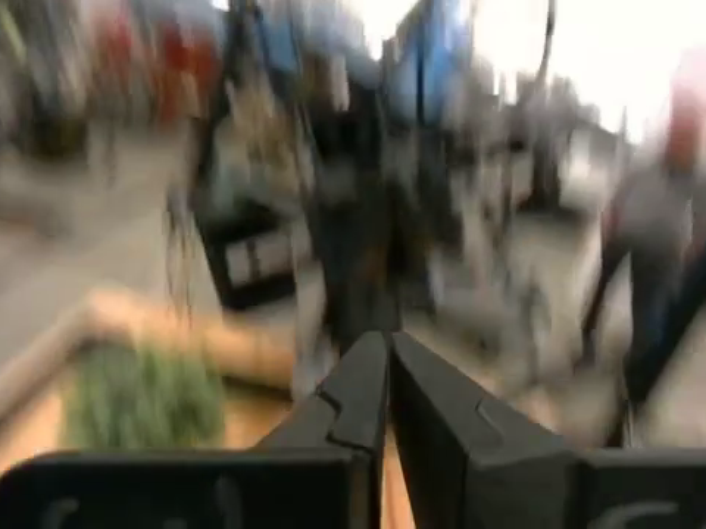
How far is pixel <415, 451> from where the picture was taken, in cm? About 7.9 centimeters from the camera.
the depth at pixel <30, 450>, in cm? 42.3 centimeters.
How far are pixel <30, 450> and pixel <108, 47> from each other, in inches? About 134.3 inches apart.
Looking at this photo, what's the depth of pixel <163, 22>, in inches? Roughly 122.0 inches.
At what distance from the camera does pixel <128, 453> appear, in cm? The camera is 3.5 centimeters from pixel <128, 453>.
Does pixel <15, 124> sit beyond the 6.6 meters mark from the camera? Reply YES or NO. NO
